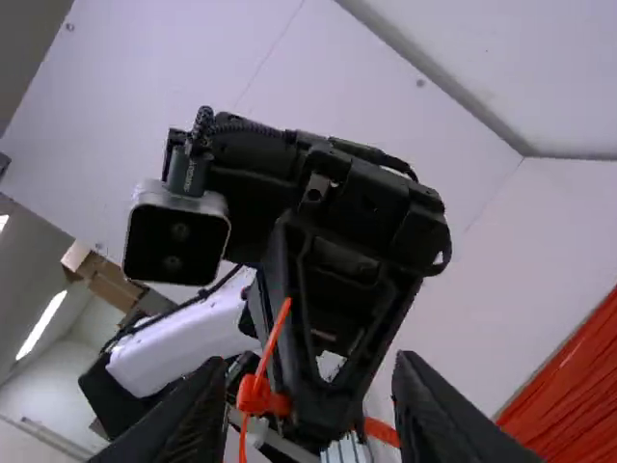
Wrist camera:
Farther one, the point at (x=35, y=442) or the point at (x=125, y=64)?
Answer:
Farther: the point at (x=35, y=442)
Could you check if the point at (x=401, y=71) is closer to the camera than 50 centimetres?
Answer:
no
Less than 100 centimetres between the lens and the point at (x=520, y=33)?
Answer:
yes
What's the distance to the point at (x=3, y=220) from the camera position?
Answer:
The point at (x=3, y=220) sits about 278.6 centimetres away.
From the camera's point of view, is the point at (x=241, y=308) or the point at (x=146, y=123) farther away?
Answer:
That's the point at (x=146, y=123).
